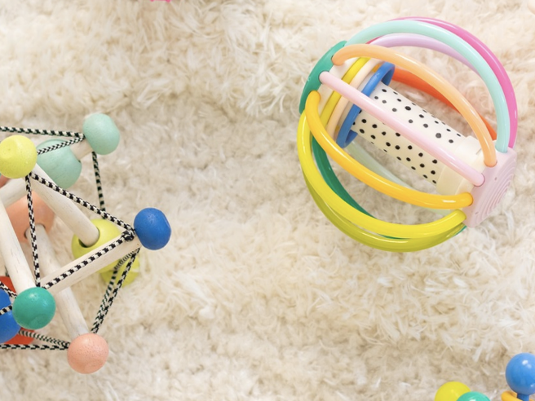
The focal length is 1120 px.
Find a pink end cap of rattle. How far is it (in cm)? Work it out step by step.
Pixel: (491, 188)
Edge pixels: (468, 226), (514, 151)
Apparent span = sqrt((514 - 468)^2 + (226 - 151)^2) = 88 px
Real span ≈ 4.9 cm
Depth = focal length * real span / apparent span = 1120 * 4.9 / 88 = 62.4 cm
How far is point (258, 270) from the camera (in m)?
0.694
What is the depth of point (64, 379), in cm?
69.7
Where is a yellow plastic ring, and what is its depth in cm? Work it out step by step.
Pixel: (369, 174)
Edge pixels: (304, 111), (462, 207)
Apparent span = sqrt((462 - 304)^2 + (207 - 111)^2) = 185 px
Real span ≈ 10.2 cm
Depth = focal length * real span / apparent span = 1120 * 10.2 / 185 = 61.8 cm
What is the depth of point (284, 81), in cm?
69.4
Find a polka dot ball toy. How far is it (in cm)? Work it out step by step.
Pixel: (404, 133)
Edge pixels: (342, 41), (470, 226)
Apparent span = sqrt((470 - 342)^2 + (226 - 41)^2) = 225 px
Real span ≈ 12.7 cm
Depth = focal length * real span / apparent span = 1120 * 12.7 / 225 = 63.2 cm
